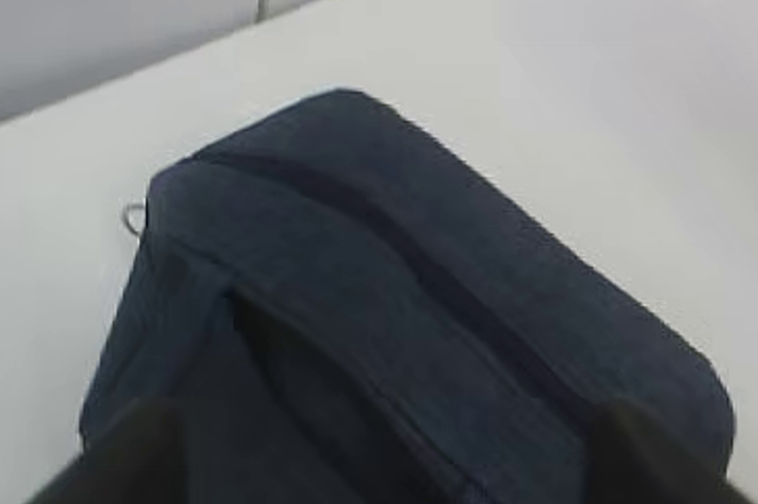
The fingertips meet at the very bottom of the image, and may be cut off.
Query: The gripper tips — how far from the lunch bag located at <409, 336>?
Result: 18.6 cm
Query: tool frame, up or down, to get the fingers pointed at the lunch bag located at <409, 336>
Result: down
